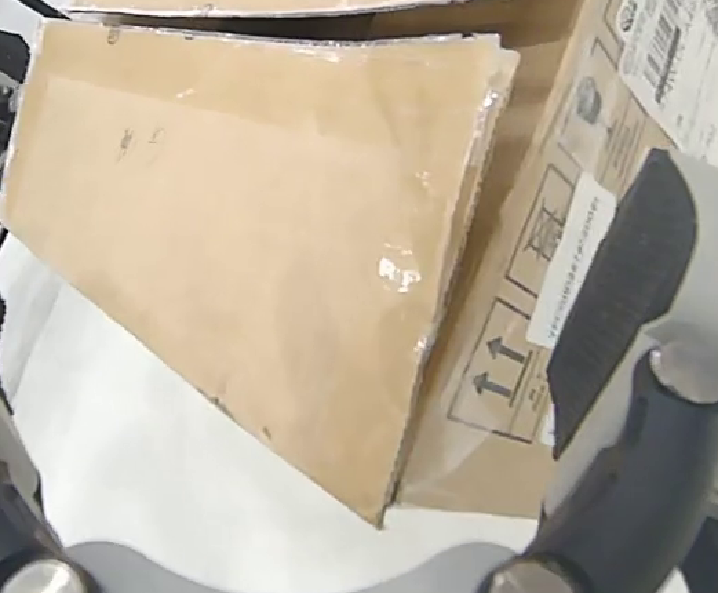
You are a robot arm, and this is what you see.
### How far away from the viewer does pixel (565,272) sit?
Pixel (565,272) sits about 20.3 centimeters away.

### Estimate depth: pixel (166,421).
The camera is 47.7 centimeters from pixel (166,421).

### How much farther into the scene does pixel (81,517) lie than pixel (168,350)?
26.8 centimeters farther.

### Looking at this photo, is pixel (26,377) or pixel (287,466) farther from where the picture was taken?
pixel (26,377)

